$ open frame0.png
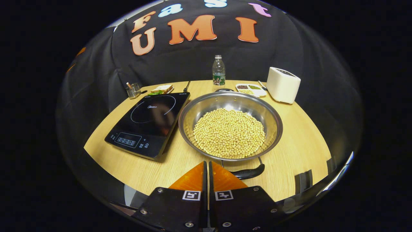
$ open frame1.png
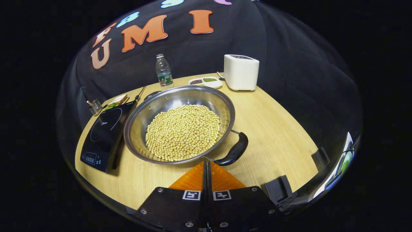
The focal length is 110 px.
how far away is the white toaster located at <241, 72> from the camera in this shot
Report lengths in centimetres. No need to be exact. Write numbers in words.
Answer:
thirty-four centimetres
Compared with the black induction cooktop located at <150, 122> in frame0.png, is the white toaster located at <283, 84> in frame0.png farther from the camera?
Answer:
yes
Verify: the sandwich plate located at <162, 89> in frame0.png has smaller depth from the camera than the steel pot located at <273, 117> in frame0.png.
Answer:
no
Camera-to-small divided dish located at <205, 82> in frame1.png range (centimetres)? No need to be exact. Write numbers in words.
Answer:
forty-seven centimetres
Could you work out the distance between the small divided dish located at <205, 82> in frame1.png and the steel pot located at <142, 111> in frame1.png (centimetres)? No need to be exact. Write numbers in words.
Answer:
thirty-four centimetres
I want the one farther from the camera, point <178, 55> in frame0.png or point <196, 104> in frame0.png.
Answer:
point <178, 55> in frame0.png
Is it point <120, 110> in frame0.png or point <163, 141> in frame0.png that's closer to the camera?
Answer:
point <163, 141> in frame0.png
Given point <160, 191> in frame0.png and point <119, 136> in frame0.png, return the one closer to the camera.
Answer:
point <160, 191> in frame0.png
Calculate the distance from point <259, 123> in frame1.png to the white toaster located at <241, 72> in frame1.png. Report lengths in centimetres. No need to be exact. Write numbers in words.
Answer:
twenty-three centimetres
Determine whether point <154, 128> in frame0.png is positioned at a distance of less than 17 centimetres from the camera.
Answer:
no
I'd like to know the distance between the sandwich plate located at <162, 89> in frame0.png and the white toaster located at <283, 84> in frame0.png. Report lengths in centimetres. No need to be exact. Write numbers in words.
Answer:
sixty-one centimetres
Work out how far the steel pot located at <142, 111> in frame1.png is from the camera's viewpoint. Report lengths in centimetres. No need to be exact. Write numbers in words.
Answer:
twenty-five centimetres
